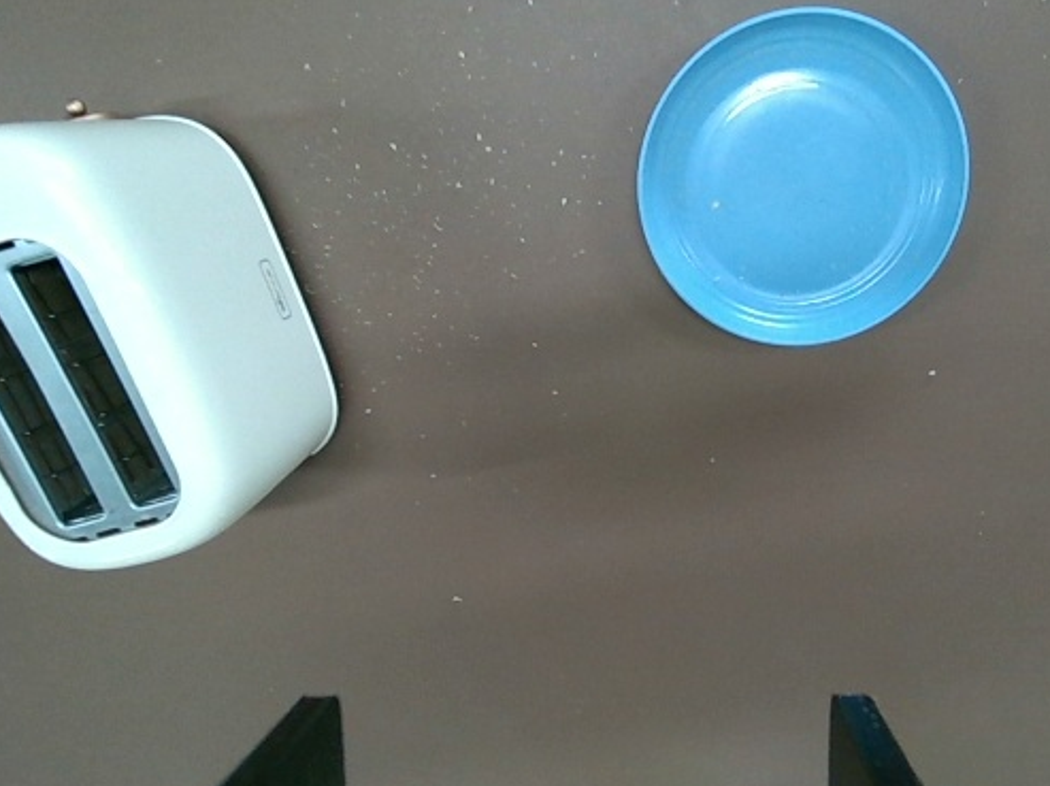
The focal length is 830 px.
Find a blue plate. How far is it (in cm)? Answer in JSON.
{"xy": [808, 156], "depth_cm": 50.5}
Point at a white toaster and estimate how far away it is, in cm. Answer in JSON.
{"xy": [145, 386], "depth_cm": 39.2}
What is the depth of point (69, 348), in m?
0.405
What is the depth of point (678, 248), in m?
0.518
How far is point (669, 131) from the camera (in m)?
0.494
